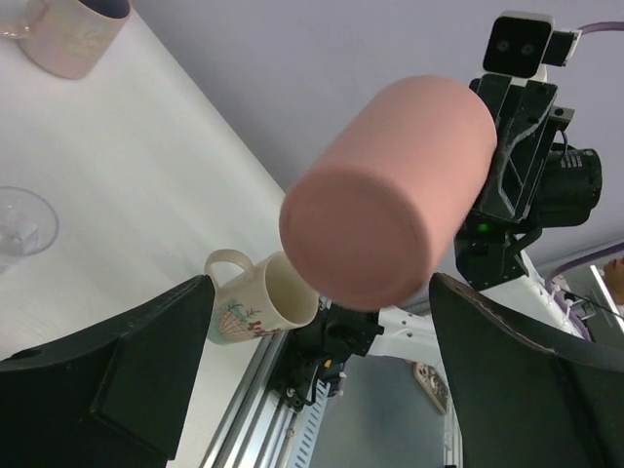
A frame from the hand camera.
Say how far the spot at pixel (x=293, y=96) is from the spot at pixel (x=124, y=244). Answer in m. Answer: About 0.410 metres
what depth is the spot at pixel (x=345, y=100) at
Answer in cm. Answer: About 68.4 centimetres
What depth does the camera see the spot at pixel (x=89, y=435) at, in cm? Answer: About 7.2 centimetres
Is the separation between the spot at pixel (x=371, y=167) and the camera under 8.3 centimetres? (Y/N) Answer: N
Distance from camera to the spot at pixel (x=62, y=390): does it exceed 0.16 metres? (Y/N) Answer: N
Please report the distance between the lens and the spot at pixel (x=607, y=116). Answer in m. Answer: About 0.590 metres
